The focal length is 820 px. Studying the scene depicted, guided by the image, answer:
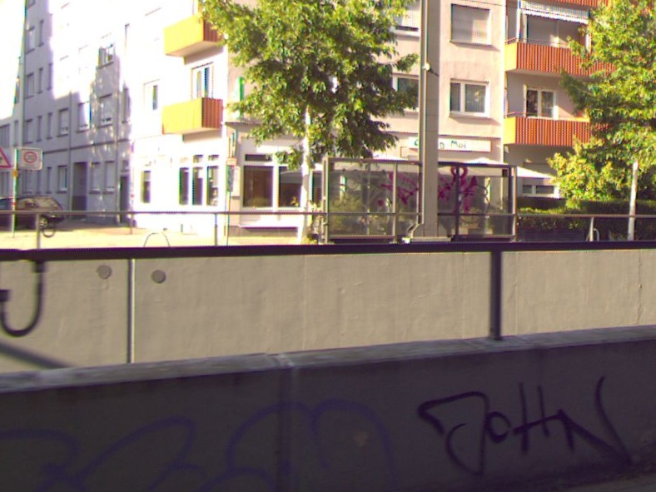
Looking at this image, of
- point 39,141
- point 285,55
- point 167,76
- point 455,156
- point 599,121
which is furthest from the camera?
point 39,141

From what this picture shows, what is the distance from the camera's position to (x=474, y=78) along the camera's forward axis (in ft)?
107

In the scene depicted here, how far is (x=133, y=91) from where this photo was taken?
3852 cm

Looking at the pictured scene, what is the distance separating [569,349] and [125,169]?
1184 inches

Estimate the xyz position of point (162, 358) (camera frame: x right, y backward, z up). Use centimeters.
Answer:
(-197, -1105, -133)

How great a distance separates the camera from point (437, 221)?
12395 mm

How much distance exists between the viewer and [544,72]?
3237 centimetres

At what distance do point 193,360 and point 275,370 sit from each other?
105cm

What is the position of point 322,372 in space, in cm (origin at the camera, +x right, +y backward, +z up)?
(-3, -1162, -165)

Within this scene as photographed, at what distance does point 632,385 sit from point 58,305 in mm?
8173

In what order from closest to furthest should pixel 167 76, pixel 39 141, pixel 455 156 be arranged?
pixel 455 156 → pixel 167 76 → pixel 39 141

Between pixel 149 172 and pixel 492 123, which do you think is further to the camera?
pixel 149 172

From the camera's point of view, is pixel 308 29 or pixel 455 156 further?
pixel 455 156

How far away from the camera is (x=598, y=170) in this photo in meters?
24.9

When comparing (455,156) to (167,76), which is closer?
(455,156)

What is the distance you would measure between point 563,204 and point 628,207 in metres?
6.45

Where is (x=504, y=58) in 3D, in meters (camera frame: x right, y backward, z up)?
(7.09, -32.30, 7.28)

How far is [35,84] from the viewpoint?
183 feet

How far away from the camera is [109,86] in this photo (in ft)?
137

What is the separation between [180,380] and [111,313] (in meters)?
1.16

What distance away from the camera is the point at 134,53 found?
126ft

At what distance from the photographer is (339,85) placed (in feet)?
65.4

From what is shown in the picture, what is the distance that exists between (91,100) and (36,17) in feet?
46.3
